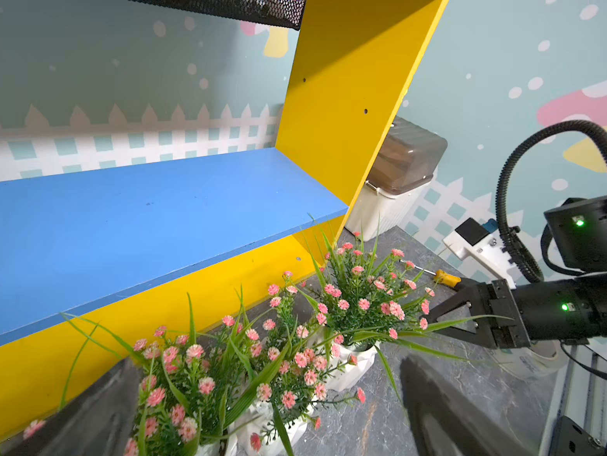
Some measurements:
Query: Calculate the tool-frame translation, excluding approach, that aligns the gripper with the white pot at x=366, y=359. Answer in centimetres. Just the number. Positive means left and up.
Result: (-11.5, -17.8)
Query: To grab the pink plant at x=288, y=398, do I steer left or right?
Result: right
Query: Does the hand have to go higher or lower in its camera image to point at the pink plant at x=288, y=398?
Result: down
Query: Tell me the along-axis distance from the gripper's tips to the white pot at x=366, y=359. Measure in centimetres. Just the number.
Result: 14.3
